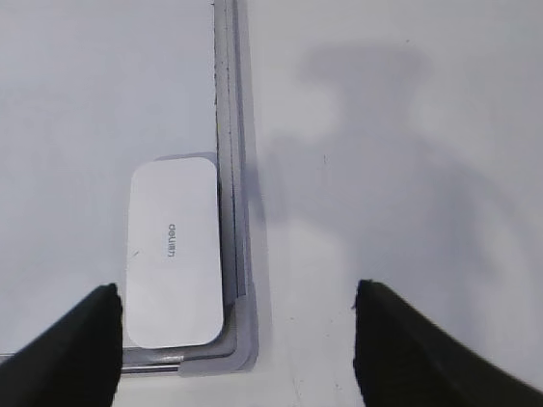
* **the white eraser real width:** 6 centimeters
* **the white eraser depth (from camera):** 29 centimeters
